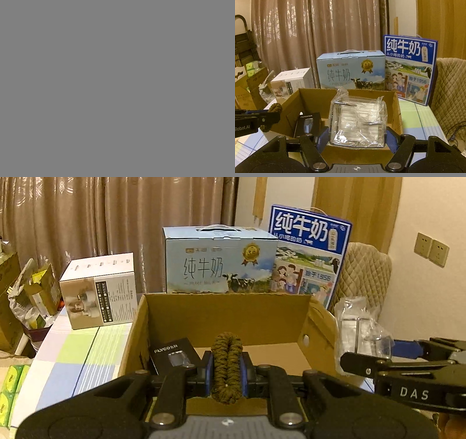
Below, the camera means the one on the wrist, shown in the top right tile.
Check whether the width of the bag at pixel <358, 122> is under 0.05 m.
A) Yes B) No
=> B
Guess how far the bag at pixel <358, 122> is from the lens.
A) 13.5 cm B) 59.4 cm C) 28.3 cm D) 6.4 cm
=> A
